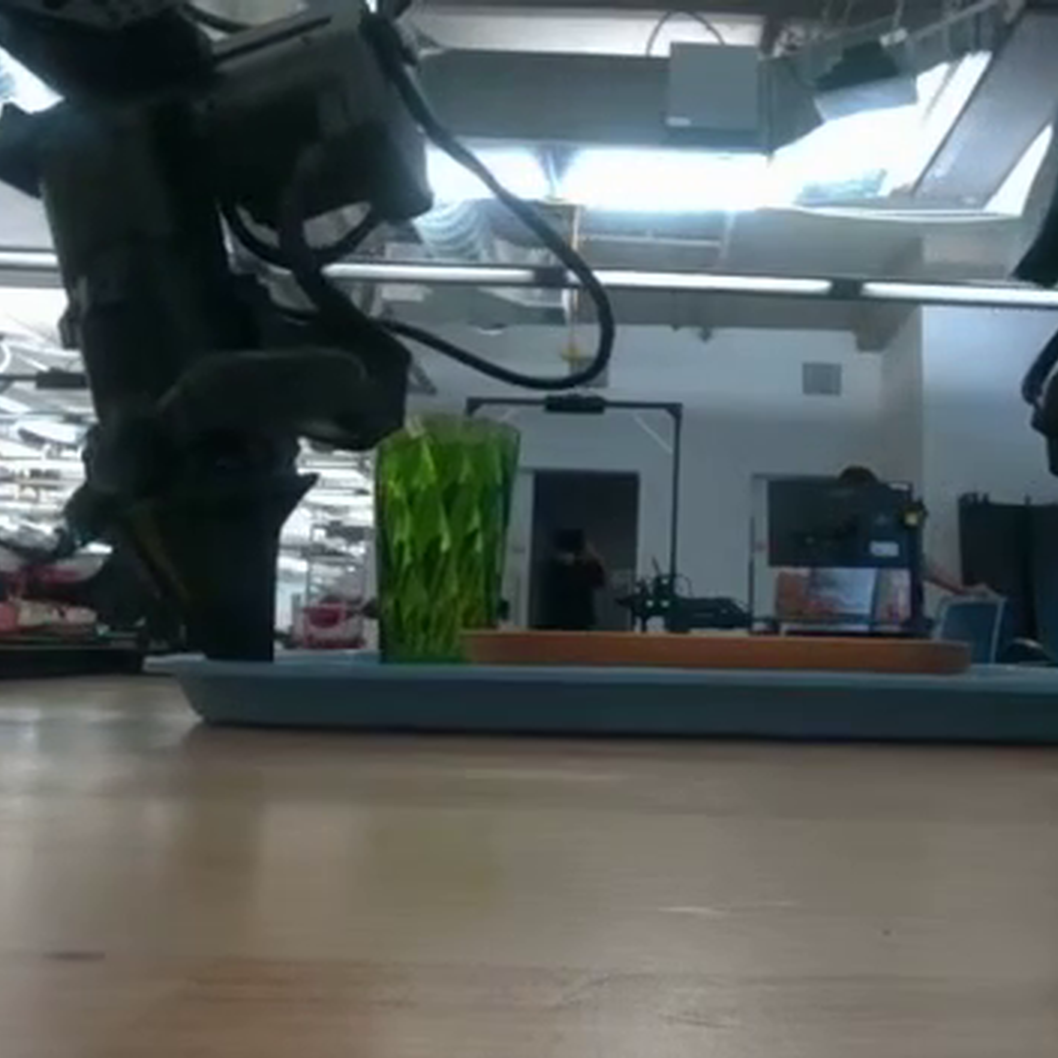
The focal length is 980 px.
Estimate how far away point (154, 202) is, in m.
0.332
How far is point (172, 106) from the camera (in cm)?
34.1
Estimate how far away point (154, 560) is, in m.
0.340
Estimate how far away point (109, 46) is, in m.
0.341
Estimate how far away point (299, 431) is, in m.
0.398
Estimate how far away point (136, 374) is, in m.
0.324
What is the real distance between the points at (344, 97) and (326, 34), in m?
0.028
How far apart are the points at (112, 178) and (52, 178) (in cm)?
2.2
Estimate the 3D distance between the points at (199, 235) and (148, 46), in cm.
6.2
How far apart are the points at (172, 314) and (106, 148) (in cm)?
6.0
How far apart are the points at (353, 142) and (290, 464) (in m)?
0.110
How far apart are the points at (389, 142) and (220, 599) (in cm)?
16.4
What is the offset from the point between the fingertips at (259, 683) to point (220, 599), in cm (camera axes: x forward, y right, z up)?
-1.4, -0.7, 3.1
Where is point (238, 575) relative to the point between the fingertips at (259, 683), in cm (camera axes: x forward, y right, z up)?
-1.0, -0.3, 3.9
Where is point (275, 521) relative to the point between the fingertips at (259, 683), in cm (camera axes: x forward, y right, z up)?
-0.5, 0.7, 5.7
